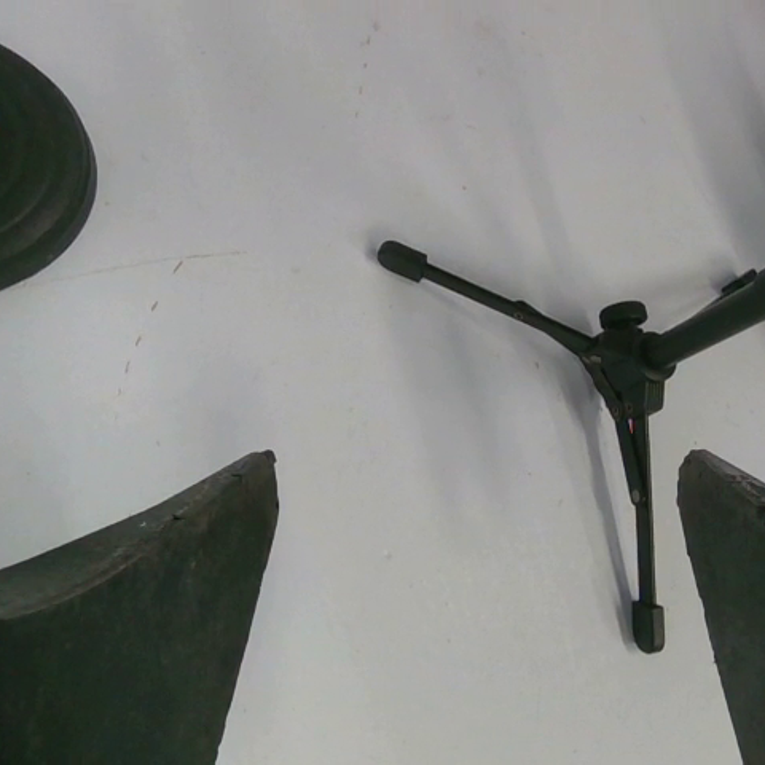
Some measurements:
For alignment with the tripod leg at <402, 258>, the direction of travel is left.
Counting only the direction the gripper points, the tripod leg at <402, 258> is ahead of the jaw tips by 156 mm.
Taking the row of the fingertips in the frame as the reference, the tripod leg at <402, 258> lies above it.
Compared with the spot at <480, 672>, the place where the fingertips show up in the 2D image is higher.
